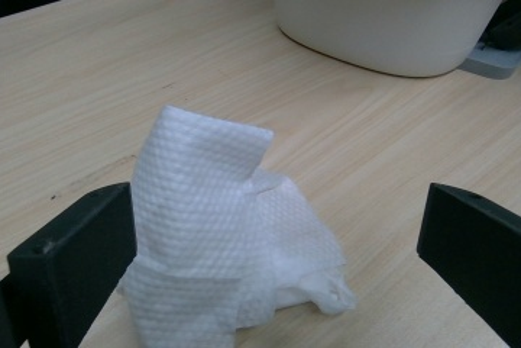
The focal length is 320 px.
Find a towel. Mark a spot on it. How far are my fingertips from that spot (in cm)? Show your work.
Where the fingertips would meet: at (275, 195), depth ≈ 11.4 cm
Towel: at (209, 218), depth ≈ 12.5 cm
Ahead = object depth − fingertip depth = 12.5 − 11.4 = 1.1 cm
Right of the fingertips ≈ -2.5 cm
Down from the fingertips ≈ 1.0 cm
Distance = √(ahead² + right² + down²) = √(1.1² + (-2.5)² + 1.0²) = 2.9 cm
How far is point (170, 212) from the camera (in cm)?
11.9
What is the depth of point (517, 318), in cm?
6.5
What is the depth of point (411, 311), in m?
0.14
